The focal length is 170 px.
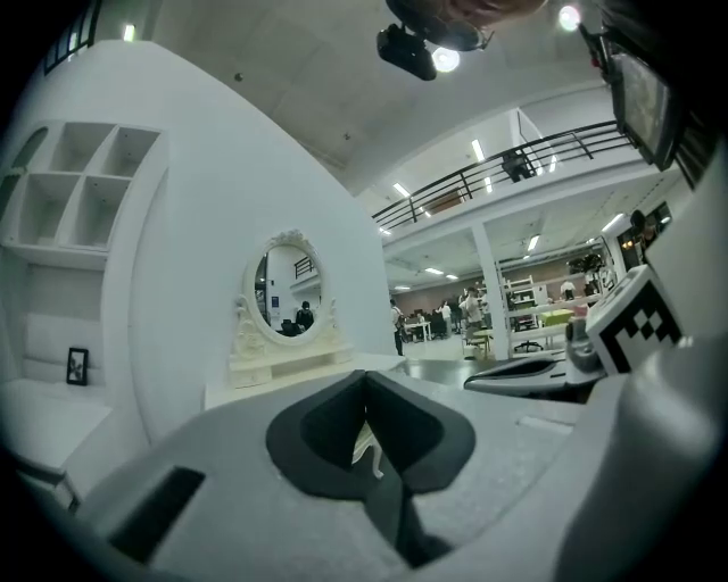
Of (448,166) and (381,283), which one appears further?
(448,166)

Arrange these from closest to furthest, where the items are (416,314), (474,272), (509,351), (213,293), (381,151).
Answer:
(213,293) → (509,351) → (381,151) → (474,272) → (416,314)

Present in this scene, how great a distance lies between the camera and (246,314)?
29.76 inches

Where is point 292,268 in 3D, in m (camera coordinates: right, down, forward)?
(-0.451, -0.126, 1.045)

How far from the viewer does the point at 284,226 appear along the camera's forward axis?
102.4 centimetres

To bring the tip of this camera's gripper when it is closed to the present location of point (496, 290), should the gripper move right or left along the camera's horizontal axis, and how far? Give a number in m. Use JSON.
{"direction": "right", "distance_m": 2.137}

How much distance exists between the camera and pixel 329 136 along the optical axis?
3527mm

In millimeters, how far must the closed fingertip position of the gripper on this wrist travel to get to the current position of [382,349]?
1480

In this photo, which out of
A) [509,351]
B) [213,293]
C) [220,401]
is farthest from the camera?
[509,351]

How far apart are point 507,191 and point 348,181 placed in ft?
13.894

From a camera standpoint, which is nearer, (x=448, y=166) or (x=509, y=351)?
(x=509, y=351)

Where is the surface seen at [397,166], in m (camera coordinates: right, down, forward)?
(0.880, -3.199, 3.901)

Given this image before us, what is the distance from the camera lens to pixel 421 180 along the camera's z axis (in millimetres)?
4491

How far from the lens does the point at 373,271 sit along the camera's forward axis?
64.47 inches

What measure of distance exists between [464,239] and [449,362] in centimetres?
247.7

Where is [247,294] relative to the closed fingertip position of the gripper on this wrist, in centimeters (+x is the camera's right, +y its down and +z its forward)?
(-60.2, -2.1, 67.0)

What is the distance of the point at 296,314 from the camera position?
100.5 centimetres

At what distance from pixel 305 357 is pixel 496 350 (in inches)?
117.87

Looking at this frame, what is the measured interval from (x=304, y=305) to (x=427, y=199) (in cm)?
367.2

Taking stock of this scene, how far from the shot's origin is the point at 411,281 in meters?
5.432

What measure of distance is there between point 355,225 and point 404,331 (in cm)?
451.8

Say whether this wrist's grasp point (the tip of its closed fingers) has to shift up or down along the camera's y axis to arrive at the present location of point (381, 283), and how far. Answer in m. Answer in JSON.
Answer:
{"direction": "up", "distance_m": 0.103}

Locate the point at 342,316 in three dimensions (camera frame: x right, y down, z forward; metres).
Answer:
(-0.153, 0.205, 1.240)

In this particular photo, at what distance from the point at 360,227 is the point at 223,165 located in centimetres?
121.4

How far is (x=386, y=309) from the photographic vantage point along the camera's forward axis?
1659 millimetres

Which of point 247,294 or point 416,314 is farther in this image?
point 416,314

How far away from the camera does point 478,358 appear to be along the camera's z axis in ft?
9.059
